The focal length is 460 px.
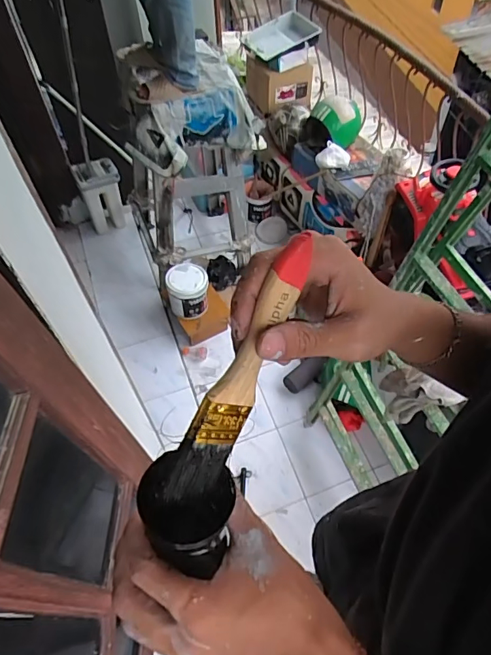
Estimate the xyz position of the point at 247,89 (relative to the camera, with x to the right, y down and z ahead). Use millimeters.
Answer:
(12, -1325, 2475)

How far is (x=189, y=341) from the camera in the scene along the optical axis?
220.6 centimetres

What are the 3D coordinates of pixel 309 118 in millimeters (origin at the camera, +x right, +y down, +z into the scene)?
(318, -1037, 2190)

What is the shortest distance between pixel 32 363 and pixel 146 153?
4.866ft

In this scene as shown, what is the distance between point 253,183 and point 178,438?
1484 mm

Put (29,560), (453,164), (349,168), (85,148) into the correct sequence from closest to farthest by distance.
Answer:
(453,164) → (29,560) → (349,168) → (85,148)

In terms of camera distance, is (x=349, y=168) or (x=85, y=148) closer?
(x=349, y=168)

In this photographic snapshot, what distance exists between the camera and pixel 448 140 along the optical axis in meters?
1.760

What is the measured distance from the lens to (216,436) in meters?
0.270

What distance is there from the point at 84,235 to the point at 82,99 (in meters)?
0.694

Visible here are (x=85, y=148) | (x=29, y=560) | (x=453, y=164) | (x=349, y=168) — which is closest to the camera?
(x=453, y=164)

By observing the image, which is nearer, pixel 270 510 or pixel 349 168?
pixel 270 510

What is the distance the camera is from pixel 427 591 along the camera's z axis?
32.1cm

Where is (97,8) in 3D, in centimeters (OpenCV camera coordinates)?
(-63.6, -137.3, 194.1)

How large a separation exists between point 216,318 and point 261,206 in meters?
0.787

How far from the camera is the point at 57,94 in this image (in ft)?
7.076

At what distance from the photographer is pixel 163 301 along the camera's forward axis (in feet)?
7.738

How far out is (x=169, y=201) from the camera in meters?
2.011

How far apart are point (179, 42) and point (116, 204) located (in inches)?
46.98

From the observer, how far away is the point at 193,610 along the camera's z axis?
0.926 feet

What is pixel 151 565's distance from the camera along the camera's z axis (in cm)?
29.0

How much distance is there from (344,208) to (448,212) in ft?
4.039

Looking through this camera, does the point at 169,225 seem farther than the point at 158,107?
Yes
